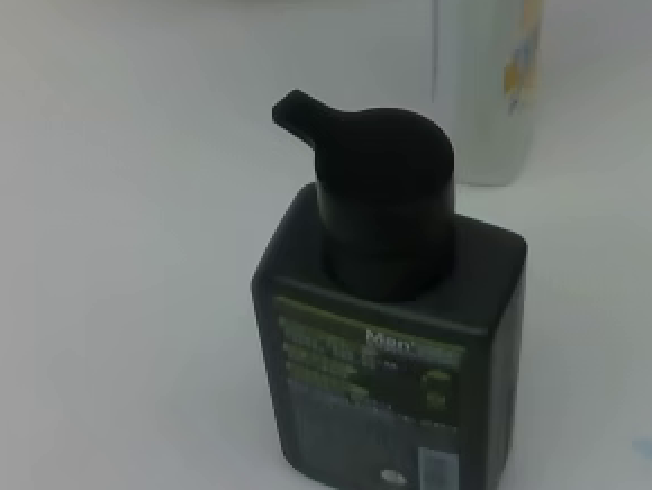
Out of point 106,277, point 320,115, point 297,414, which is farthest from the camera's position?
point 106,277

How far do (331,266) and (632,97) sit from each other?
0.709 feet

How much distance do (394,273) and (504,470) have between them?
120 mm

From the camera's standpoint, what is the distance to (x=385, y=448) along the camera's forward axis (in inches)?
14.68

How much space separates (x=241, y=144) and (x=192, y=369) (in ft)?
0.314

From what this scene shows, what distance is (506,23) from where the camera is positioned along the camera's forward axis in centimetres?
41.3

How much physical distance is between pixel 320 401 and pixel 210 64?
0.640 feet

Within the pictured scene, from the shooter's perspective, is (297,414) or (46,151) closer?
(297,414)

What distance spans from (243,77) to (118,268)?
9.6 centimetres

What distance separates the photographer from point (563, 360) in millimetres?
432

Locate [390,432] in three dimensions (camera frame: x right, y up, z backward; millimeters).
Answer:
(17, -50, -365)

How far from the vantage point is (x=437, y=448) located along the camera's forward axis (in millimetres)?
362

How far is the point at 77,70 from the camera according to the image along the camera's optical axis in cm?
52.2

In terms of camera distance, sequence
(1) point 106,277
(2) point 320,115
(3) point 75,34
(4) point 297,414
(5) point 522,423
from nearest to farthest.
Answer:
(2) point 320,115, (4) point 297,414, (5) point 522,423, (1) point 106,277, (3) point 75,34

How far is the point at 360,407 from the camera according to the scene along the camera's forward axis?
1.181ft

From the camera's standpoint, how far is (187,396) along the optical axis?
1.418 ft

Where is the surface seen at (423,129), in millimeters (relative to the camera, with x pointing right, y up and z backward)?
(22, 26, -309)

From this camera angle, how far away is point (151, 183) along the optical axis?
487 millimetres

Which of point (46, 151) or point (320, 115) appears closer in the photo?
point (320, 115)

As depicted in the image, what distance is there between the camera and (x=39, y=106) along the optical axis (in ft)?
1.678

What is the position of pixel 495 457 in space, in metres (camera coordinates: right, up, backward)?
(0.048, -0.060, -0.380)

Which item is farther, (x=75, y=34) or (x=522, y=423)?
(x=75, y=34)

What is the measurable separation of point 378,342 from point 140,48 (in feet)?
0.770
